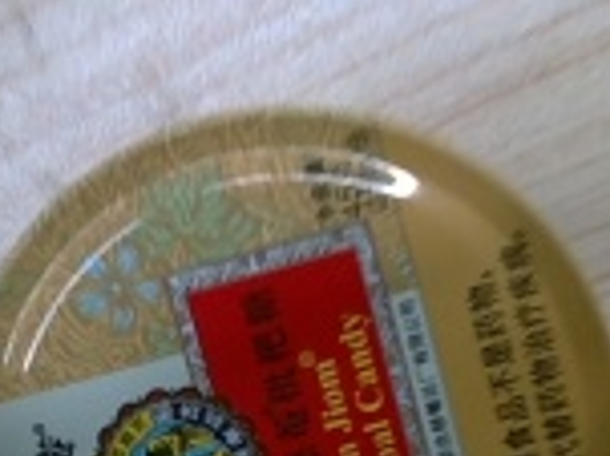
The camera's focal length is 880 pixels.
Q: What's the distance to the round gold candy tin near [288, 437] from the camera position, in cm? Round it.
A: 9 cm
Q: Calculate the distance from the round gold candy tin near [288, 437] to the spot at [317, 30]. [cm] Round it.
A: 5 cm
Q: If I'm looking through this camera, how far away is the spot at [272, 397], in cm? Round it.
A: 9 cm
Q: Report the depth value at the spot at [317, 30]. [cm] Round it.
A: 12 cm
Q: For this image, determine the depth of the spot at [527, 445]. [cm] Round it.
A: 9 cm
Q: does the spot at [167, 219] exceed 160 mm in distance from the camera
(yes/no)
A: no
